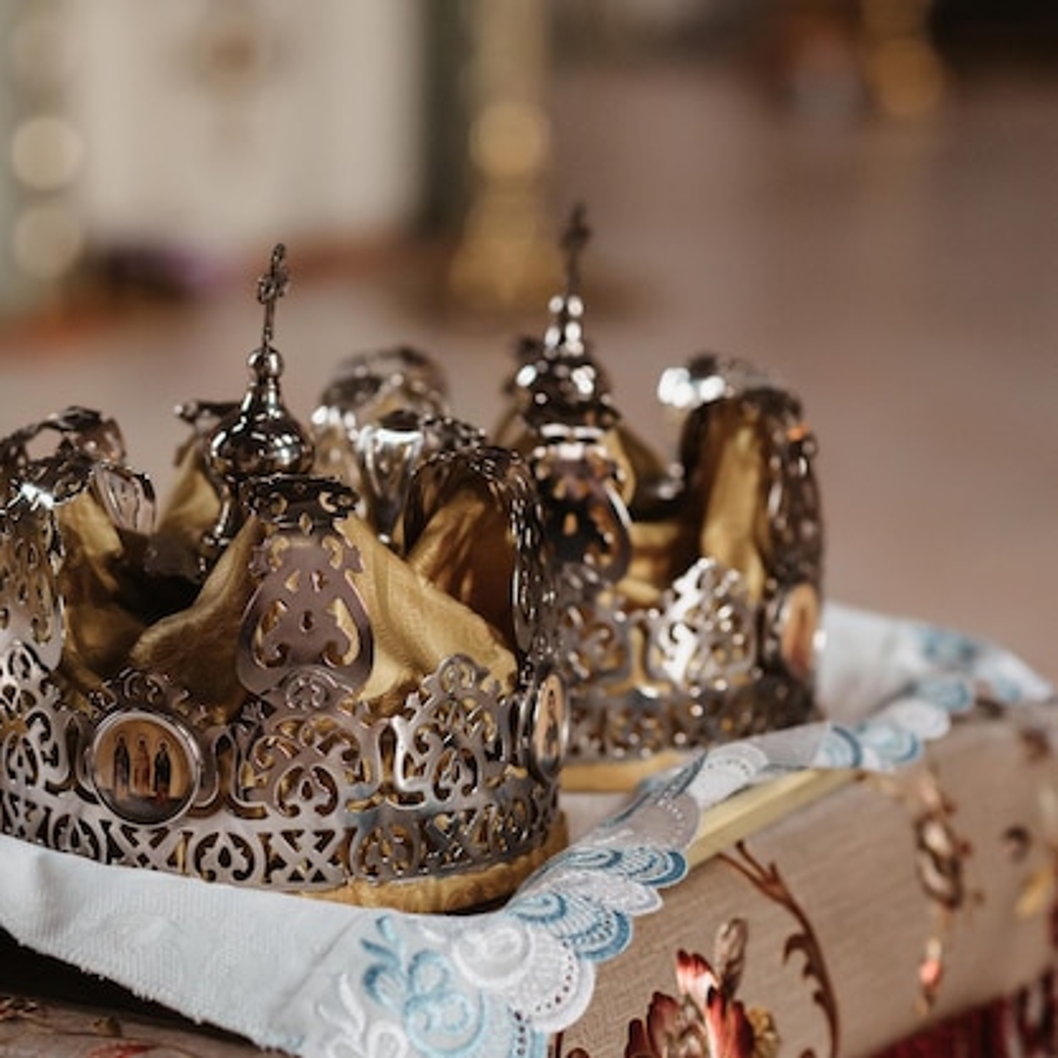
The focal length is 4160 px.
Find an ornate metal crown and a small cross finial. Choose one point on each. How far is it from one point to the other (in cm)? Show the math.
Ornate metal crown: pixel (275, 643), depth ≈ 130.1 cm
Small cross finial: pixel (275, 287), depth ≈ 135.1 cm
Gap across the image ≈ 11.4 cm
Depth gap = 135.1 − 130.1 = 5.0 cm
Distance = √(gap across the image² + depth gap²) = √(11.4² + 5.0²) = 12.4 cm
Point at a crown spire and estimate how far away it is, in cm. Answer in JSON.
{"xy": [254, 424], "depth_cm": 137.0}
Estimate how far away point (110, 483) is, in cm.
137.2
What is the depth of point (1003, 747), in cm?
155.2
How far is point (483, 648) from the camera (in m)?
1.35
